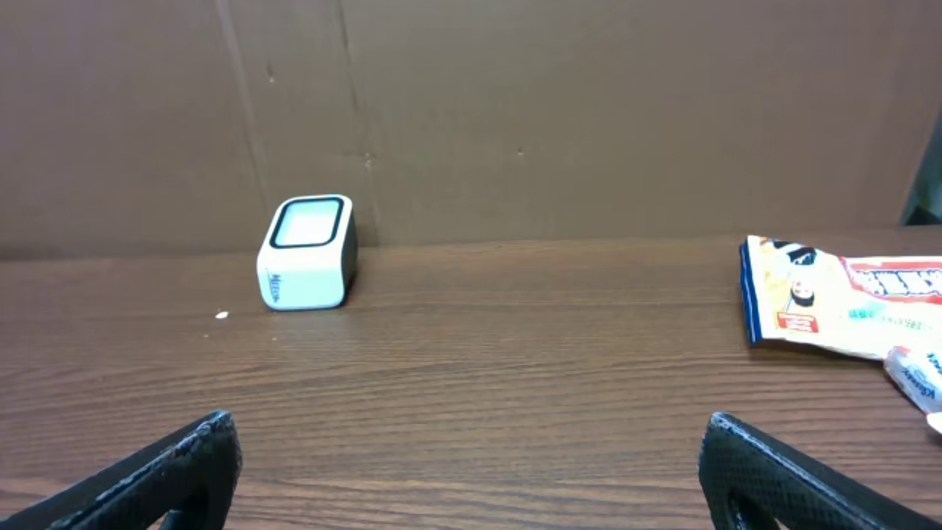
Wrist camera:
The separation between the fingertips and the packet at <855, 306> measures 417 mm.
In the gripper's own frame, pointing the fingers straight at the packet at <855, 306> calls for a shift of 307 mm to the right and 116 mm down.
